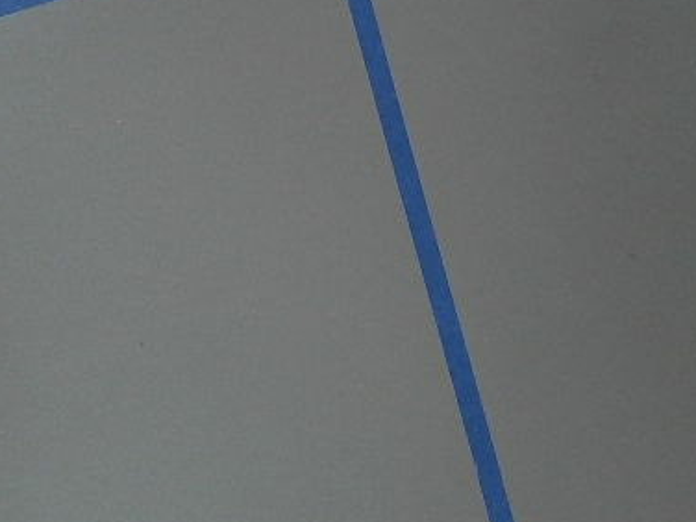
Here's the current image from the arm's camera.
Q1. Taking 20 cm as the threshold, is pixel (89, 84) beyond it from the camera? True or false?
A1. true

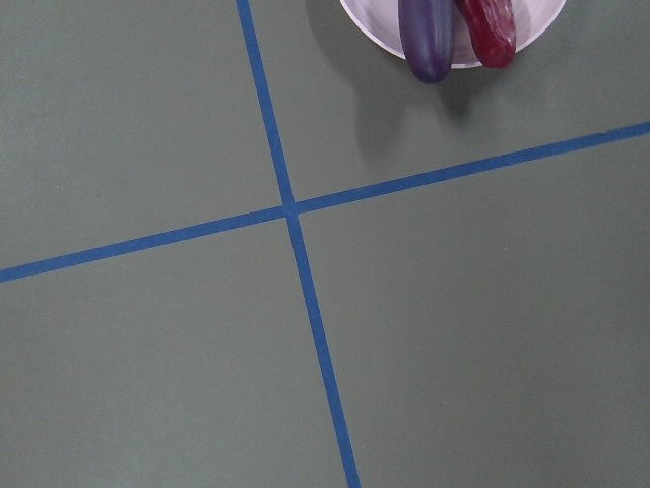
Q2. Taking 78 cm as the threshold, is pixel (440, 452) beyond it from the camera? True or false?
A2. false

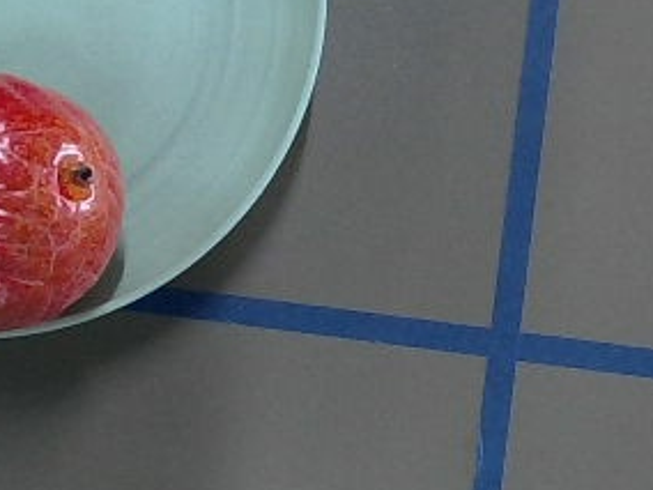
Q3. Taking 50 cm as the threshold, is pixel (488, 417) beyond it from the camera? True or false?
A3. false

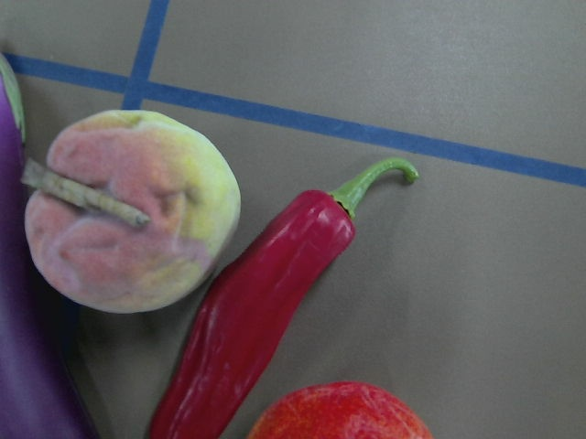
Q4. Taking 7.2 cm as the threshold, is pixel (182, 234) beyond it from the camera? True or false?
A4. true

